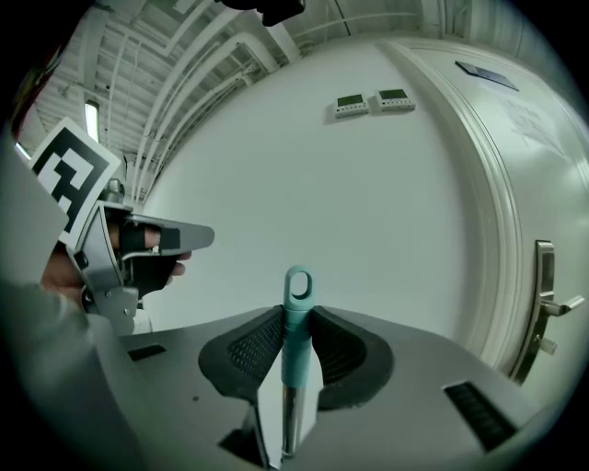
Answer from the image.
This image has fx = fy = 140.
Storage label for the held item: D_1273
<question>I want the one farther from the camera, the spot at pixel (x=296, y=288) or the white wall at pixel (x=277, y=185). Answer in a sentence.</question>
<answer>The white wall is farther.</answer>
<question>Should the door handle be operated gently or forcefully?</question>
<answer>Gently</answer>
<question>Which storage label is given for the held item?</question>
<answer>The storage label for the held item is D_1273.</answer>
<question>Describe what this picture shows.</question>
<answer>A fisheye view shows a gripper holding a teal handle with a hanging loop, in front of a white wall with two small wall-mounted devices, a door to the right and another hand-held gripper to the left.</answer>
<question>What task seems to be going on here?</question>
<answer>Someone seems to be using a hand-held gripper to hold a tool by its handle.</answer>
